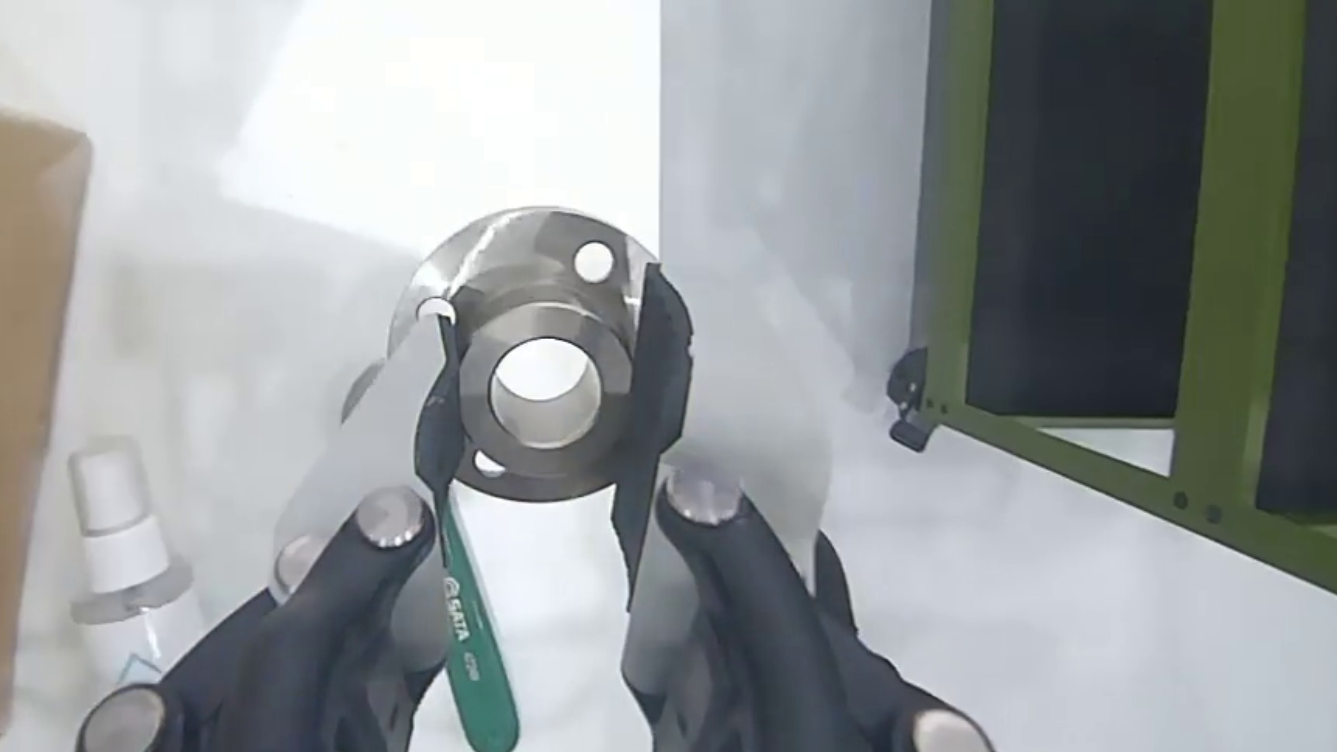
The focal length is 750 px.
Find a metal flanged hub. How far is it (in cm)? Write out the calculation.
Location: (545, 277)
Edge pixels: (489, 492), (536, 209)
Apparent span = √((536 − 489)² + (492 − 209)²) = 287 px
Physical span ≈ 5.1 cm
Distance from the camera = focal length × physical span / apparent span = 750 × 5.1 / 287 = 13.3 cm
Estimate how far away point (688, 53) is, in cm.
85.6
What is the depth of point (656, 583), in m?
0.087
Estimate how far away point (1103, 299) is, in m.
0.740
